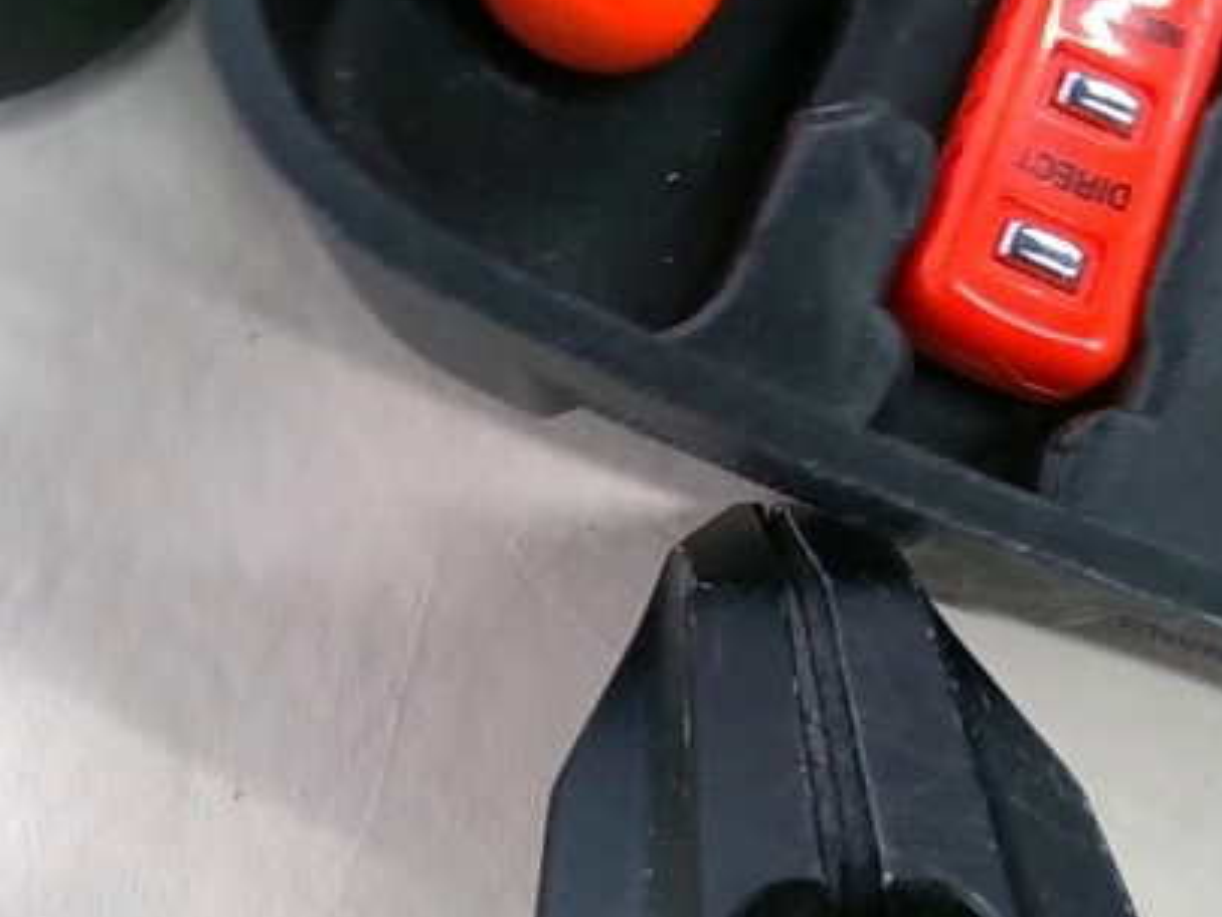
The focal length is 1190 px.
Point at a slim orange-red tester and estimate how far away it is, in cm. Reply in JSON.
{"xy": [1024, 279], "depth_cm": 9.9}
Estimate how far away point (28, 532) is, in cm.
10.1
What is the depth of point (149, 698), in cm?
9.9
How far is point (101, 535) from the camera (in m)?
0.101
